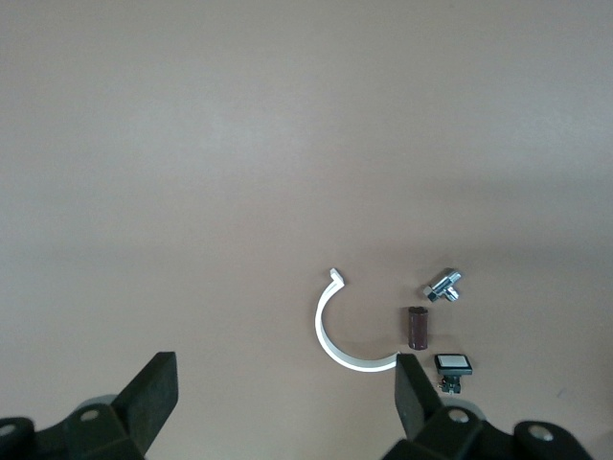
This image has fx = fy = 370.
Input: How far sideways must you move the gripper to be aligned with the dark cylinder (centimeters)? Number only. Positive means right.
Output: +17.4
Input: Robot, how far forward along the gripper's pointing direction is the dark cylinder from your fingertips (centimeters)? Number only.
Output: 39.2
